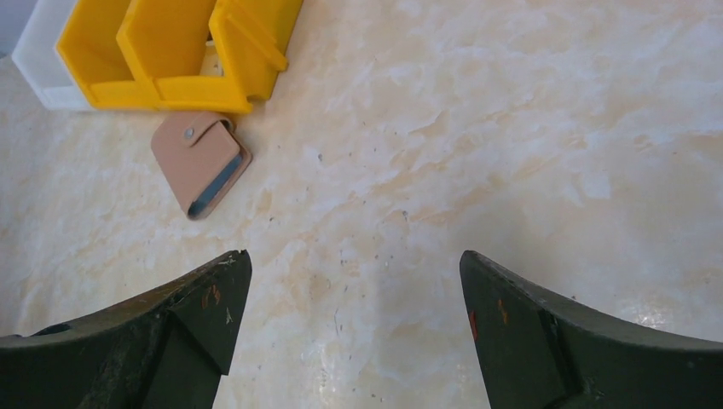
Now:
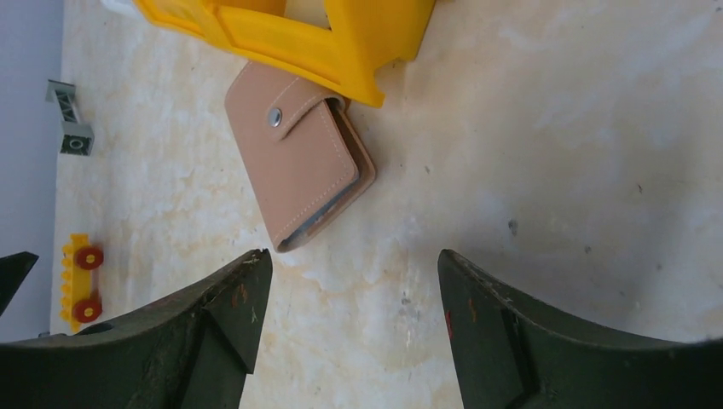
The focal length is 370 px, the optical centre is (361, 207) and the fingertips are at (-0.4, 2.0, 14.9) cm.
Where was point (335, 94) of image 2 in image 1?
[226, 116]
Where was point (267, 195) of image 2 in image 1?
[182, 180]
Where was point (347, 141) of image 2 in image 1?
[234, 141]
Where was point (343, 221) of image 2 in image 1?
[233, 191]
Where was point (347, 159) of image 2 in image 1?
[234, 143]
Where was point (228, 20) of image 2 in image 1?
[162, 85]
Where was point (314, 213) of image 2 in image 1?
[215, 177]
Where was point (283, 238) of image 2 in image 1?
[192, 201]
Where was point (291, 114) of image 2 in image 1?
[200, 128]
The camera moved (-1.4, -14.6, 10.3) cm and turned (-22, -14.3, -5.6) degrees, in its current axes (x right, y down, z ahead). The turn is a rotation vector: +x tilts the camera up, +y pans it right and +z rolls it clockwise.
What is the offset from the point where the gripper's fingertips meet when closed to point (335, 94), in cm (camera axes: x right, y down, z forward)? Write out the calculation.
Same point in image 1: (226, 116)
Lens distortion: small
Without the rotation = (226, 116) rotated by (22, 14.3, 5.6) degrees = (327, -59)
Disparity in y = -59 − 94 = -153 px
Pixels from centre = -59 − 207 = -266 px
Depth = (focal length × move down − pixels from centre × move ahead) / disparity = (370 × (-14.6) − (-266) × 10.3) / (-153) = (-5402 − (-2739.8)) / (-153) = -2662.2 / (-153) = 17.4 cm
Right of the camera = (x − centre x) × depth / focal length = (335 − 361) × 17.4 / 370 = -1.2 cm
Down from the camera = (y − centre y) × depth / focal length = (94 − 207) × 17.4 / 370 = -5.3 cm
From the fingertips = (right, down, depth) − fingertips = (-1.2, -5.3, 17.4) − (-0.4, 2.0, 14.9) = (-0.8, -7.3, 2.5) cm
Between the fingers? no
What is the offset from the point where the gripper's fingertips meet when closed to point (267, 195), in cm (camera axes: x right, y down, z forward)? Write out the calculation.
Same point in image 1: (182, 180)
Lens distortion: small
Without the rotation = (182, 180) rotated by (22, 14.3, 5.6) degrees = (284, 20)
Disparity in y = 20 − 195 = -175 px
Pixels from centre = 20 − 207 = -187 px
Depth = (focal length × move down − pixels from centre × move ahead) / disparity = (370 × (-14.6) − (-187) × 10.3) / (-175) = (-5402 − (-1926.1)) / (-175) = -3475.9 / (-175) = 19.9 cm
Right of the camera = (x − centre x) × depth / focal length = (267 − 361) × 19.9 / 370 = -5.1 cm
Down from the camera = (y − centre y) × depth / focal length = (195 − 207) × 19.9 / 370 = -0.6 cm
From the fingertips = (right, down, depth) − fingertips = (-5.1, -0.6, 19.9) − (-0.4, 2.0, 14.9) = (-4.7, -2.6, 5.0) cm
Between the fingers? no
